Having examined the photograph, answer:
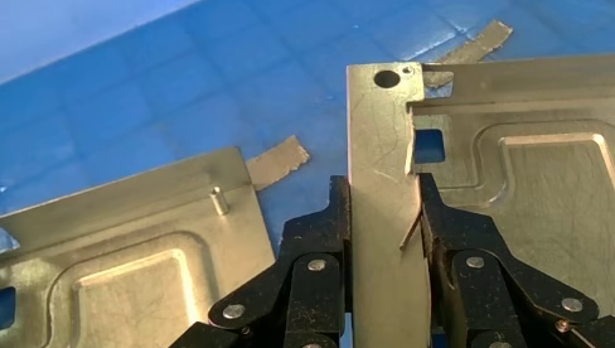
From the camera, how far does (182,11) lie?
25.4 centimetres

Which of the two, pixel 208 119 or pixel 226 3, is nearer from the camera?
pixel 208 119

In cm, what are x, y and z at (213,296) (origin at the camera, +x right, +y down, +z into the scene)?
(-2.8, 3.6, 16.4)

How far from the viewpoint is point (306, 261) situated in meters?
0.120

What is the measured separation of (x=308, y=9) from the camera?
243mm

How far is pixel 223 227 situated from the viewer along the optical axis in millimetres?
178

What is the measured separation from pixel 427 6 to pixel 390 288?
0.473 ft

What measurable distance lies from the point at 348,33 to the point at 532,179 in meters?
0.098

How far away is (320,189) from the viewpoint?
7.22 inches

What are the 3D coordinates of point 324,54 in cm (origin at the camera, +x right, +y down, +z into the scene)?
(0.7, -4.8, 22.4)

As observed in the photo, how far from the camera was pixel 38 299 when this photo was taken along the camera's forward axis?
0.556 ft

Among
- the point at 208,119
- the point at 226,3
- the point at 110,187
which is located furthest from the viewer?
the point at 226,3

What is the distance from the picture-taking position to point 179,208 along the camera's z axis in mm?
182

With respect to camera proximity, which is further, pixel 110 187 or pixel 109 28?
pixel 109 28

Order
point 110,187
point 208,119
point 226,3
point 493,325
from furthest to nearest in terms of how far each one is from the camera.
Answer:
point 226,3, point 208,119, point 110,187, point 493,325

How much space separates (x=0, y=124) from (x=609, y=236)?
0.227 meters

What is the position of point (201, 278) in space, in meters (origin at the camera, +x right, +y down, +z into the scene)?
(-0.032, 0.032, 0.169)

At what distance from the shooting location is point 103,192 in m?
0.172

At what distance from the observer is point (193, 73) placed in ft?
0.747

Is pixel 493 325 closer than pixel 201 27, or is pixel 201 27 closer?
pixel 493 325

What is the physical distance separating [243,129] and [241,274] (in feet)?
0.197

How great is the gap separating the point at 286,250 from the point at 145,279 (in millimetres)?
65

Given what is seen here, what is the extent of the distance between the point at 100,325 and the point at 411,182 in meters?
0.100
